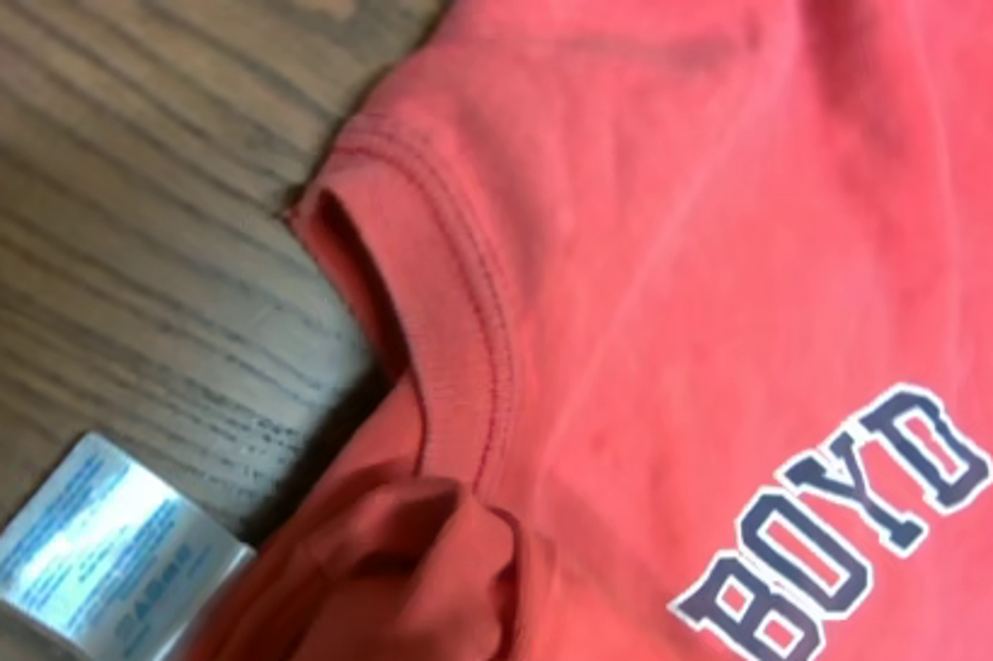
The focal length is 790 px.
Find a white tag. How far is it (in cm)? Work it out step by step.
Pixel: (112, 558)
Endpoints: (29, 501), (188, 628)
Apparent span = √((188 - 29)² + (628 - 501)²) = 203 px
Real span ≈ 3.6 cm
Depth = focal length × real span / apparent span = 790 × 3.6 / 203 = 14.0 cm
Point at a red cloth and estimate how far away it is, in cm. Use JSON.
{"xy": [742, 243], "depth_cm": 17.8}
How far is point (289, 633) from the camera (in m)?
0.140
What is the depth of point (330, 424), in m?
0.154
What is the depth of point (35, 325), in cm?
13.6
